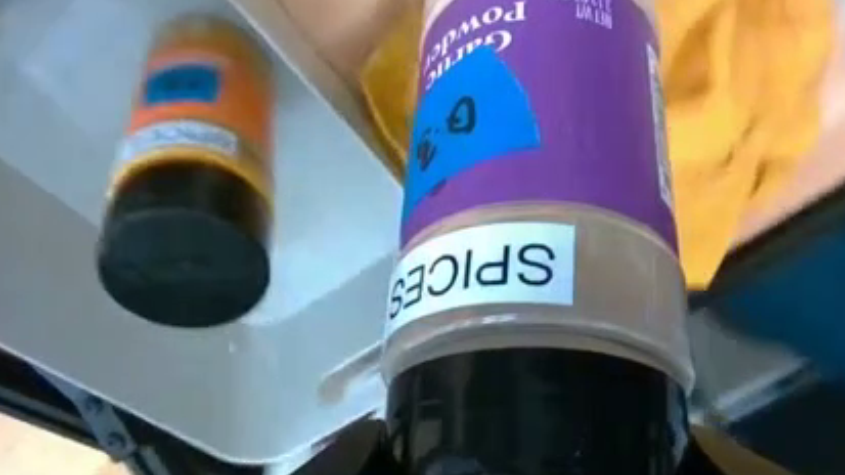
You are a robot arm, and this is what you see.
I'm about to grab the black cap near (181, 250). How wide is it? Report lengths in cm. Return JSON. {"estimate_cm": 4}
